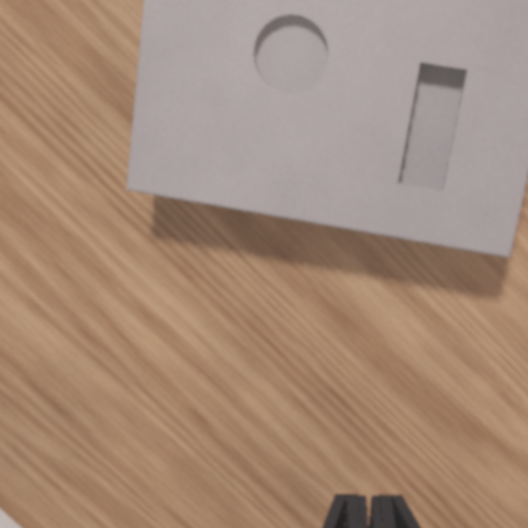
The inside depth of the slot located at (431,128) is 0.7cm.
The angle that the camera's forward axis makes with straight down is 16°.
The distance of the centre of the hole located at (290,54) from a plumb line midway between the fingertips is 7.1cm.
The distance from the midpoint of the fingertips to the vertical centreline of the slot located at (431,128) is 5.0cm.
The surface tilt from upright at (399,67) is 90°.
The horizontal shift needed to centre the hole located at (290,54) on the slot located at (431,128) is 3.7cm.
